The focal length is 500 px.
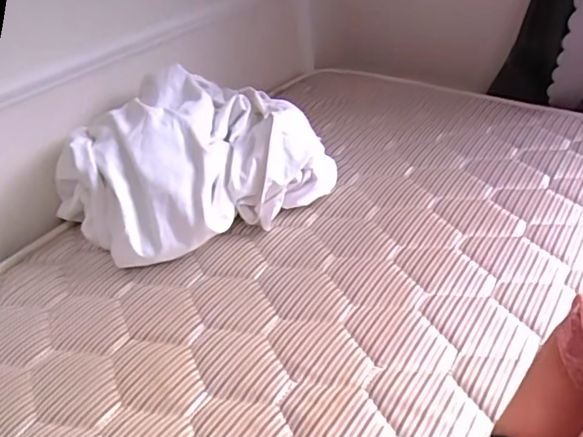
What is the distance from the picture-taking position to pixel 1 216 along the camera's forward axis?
0.882 metres

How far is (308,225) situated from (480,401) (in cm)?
40.8

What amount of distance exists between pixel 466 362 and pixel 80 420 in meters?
0.486

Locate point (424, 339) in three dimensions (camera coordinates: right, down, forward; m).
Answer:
(0.178, 0.161, 0.662)

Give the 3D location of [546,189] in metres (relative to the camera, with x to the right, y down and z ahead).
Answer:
(0.450, -0.052, 0.881)

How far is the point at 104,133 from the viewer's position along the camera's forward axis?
31.92 inches

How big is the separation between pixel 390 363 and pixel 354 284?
0.144m

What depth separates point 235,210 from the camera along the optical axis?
0.828m

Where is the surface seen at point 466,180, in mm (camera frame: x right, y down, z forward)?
(325, -70, 926)

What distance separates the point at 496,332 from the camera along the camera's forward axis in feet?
2.155

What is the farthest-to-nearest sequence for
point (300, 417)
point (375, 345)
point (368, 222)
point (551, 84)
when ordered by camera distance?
point (551, 84)
point (368, 222)
point (375, 345)
point (300, 417)

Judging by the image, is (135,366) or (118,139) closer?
(135,366)

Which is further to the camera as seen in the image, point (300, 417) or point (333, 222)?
point (333, 222)

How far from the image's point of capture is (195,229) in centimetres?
77.5

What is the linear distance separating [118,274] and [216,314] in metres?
0.197

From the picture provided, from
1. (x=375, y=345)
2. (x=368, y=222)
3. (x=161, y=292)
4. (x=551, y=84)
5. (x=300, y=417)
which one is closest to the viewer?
(x=300, y=417)

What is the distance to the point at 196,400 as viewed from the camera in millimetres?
625

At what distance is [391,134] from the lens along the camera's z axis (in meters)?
1.114

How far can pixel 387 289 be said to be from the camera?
2.431 feet

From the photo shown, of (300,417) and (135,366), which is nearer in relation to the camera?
(300,417)

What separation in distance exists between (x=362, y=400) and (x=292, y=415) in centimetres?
8.6

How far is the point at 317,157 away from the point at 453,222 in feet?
0.848

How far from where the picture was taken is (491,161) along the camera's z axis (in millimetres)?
959
